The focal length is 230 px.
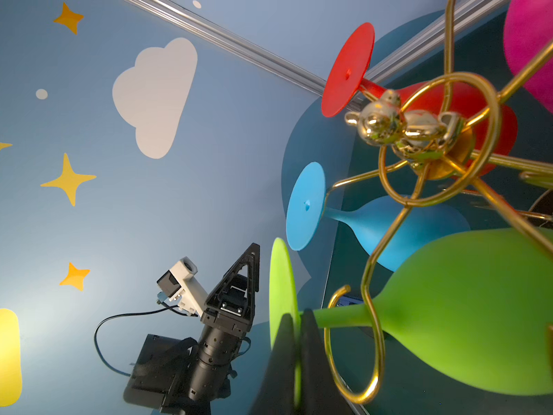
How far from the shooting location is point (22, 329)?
569 millimetres

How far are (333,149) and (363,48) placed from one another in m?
0.61

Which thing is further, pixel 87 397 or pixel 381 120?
pixel 87 397

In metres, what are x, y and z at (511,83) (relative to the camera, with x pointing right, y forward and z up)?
(0.095, 0.084, 0.047)

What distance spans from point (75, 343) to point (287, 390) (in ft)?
2.47

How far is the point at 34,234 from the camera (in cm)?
56.1

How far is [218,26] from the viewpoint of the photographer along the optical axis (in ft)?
1.99

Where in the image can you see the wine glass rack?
[385, 123]

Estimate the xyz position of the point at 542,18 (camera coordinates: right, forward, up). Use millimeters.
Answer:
(165, 124, 109)

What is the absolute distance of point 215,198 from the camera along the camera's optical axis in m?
0.67

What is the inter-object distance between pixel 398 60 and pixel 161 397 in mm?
687

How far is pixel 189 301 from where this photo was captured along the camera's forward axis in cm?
34.7

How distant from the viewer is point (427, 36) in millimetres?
400

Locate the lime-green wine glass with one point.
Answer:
(496,315)

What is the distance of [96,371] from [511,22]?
0.89m

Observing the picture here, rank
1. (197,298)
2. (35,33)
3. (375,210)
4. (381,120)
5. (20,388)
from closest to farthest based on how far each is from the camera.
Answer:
(381,120)
(375,210)
(197,298)
(35,33)
(20,388)

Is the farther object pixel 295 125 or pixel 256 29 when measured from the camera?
pixel 295 125

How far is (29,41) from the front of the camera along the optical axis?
53.1 cm

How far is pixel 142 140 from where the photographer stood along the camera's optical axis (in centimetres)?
60.7
